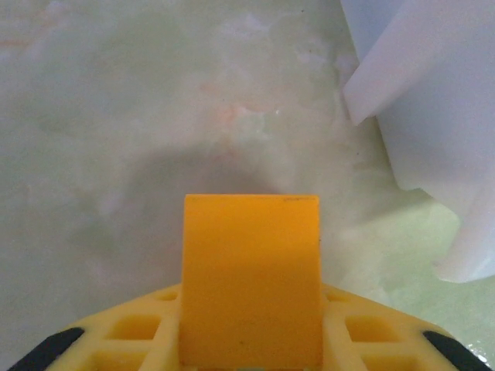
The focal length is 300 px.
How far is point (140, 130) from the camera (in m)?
0.11
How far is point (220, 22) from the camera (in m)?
0.11
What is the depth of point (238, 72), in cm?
11.0
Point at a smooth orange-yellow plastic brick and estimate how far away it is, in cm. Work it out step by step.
Position in the image: (251, 312)
Edge pixels: (182, 281), (320, 281)
Apparent size = 320 - 182 = 138 px
Real size ≈ 3.1 cm
Depth = focal length * real size / apparent size = 300 * 3.1 / 138 = 6.7 cm
